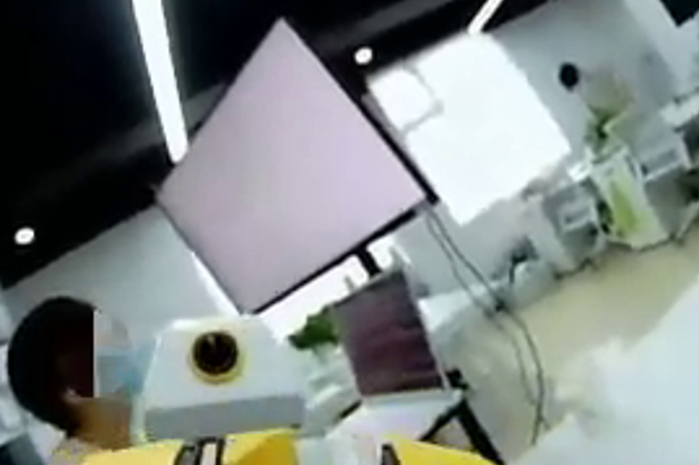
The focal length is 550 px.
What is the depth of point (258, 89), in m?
0.894
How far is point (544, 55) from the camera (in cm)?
534.9
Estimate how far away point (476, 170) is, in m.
5.149
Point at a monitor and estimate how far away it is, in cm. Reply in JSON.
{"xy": [287, 180], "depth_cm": 93.7}
